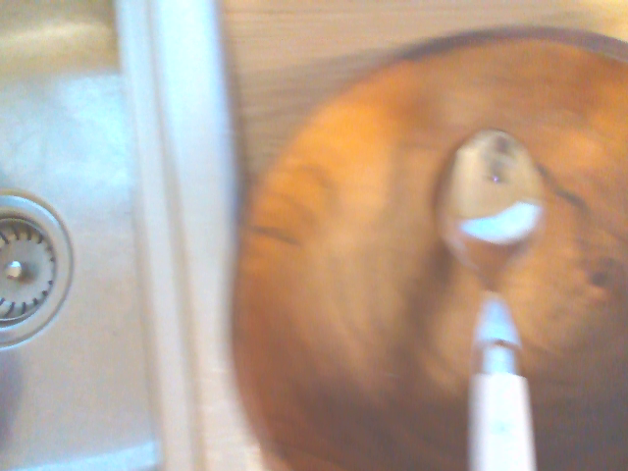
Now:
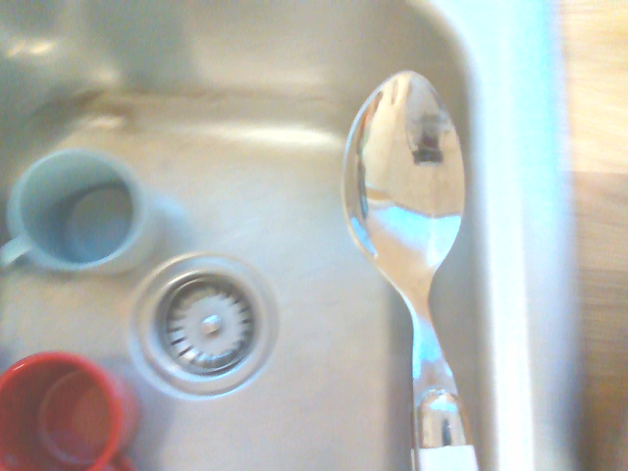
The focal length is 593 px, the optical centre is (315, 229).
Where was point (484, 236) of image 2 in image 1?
[121, 63]
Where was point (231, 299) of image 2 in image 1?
[26, 234]
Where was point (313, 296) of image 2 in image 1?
[112, 210]
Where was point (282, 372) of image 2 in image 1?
[94, 296]
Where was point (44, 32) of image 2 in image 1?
out of view
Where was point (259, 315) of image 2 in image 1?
[59, 243]
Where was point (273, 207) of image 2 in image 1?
[49, 125]
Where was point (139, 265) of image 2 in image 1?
out of view
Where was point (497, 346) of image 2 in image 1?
[149, 183]
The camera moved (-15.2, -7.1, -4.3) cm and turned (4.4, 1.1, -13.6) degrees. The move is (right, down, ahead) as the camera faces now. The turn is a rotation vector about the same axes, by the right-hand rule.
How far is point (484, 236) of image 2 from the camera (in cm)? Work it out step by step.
Same point in image 1: (121, 63)
Lens distortion: small
Without the rotation = (121, 63) rotated by (-4.4, -1.1, 13.6) degrees = (151, 69)
Disparity in x = 151 - 484 = -333 px
Pixels from centre = 151 - 315 = -164 px
Depth = (focal length * move right - pixels from centre * move ahead) / disparity = (593 * (-15.2) - (-164) * (-4.3)) / (-333) = (-9013.6 - 705.2) / (-333) = -9718.8 / (-333) = 29.2 cm
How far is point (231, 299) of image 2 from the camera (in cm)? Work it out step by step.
Same point in image 1: (26, 234)
Lens distortion: small
Without the rotation = (26, 234) rotated by (-4.4, -1.1, 13.6) degrees = (14, 209)
Disparity in x = 14 - 231 = -217 px
Pixels from centre = 14 - 315 = -301 px
Depth = (focal length * move right - pixels from centre * move ahead) / disparity = (593 * (-15.2) - (-301) * (-4.3)) / (-217) = (-9013.6 - 1294.3) / (-217) = -10307.9 / (-217) = 47.5 cm
